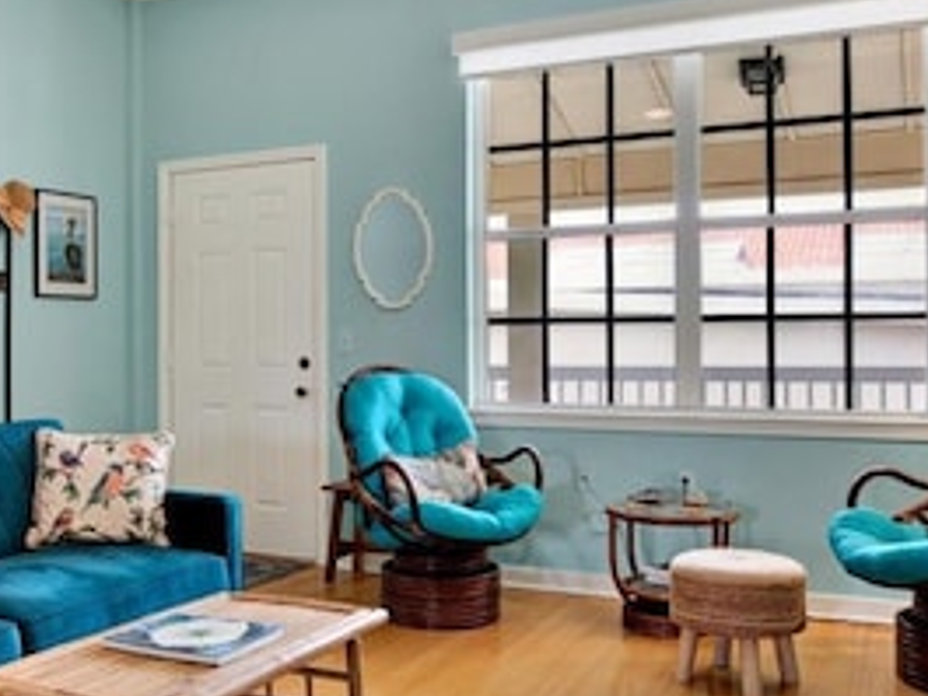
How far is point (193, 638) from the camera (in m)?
2.32
